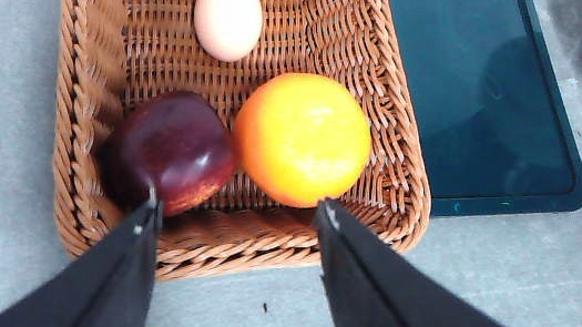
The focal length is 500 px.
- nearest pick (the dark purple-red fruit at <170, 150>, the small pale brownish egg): The dark purple-red fruit.
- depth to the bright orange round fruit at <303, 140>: 26.4 cm.
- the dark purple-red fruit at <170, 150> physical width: 6.7 cm.
